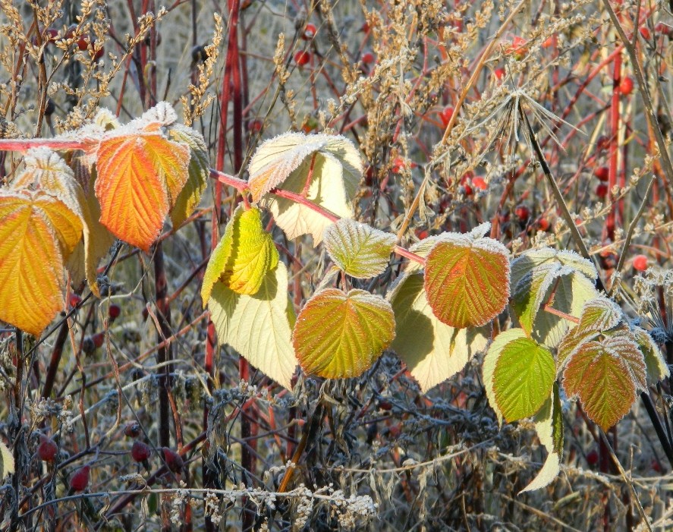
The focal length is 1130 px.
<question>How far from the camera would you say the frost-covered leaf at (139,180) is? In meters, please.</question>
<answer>It's 0.593 meters away.</answer>
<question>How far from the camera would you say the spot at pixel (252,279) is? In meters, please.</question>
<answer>It's 0.644 meters away.</answer>
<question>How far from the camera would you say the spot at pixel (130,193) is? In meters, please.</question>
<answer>It's 0.592 meters away.</answer>
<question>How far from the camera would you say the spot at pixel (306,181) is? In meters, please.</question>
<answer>It's 0.681 meters away.</answer>
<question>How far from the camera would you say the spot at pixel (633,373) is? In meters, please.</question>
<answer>It's 0.646 meters away.</answer>
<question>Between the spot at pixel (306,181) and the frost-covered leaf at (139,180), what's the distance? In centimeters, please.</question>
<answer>That's roughly 12.2 centimeters.</answer>
